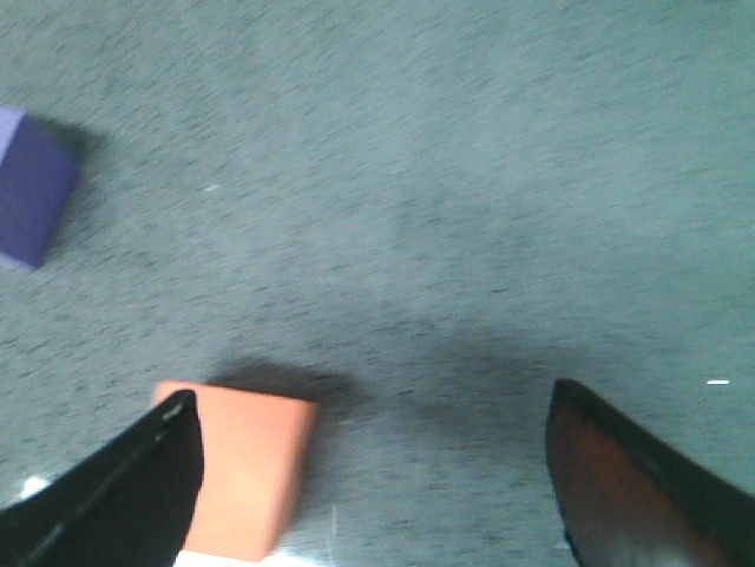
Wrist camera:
the pebbled orange cube at (255, 434) L/R of the jaws:
Left
the purple cube at (38, 171) lateral displacement from the gripper axis:
Left: 6.4in
Aim at the pebbled orange cube at (255, 434) image vertical direction:
Down
the pebbled orange cube at (255, 434) axial distance ahead of gripper:
3.7in
